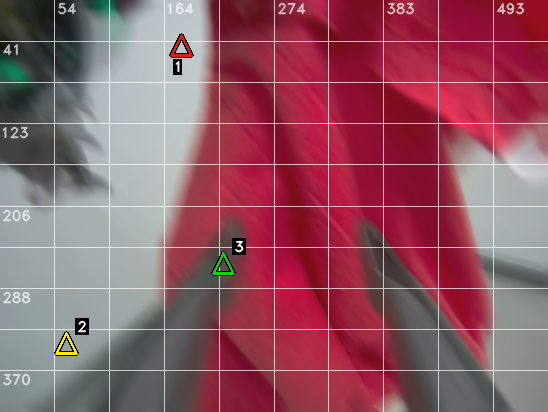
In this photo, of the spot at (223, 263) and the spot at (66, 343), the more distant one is the spot at (66, 343).
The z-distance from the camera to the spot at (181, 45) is 21.8 inches.
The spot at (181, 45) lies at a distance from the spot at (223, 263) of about 23.5 inches.
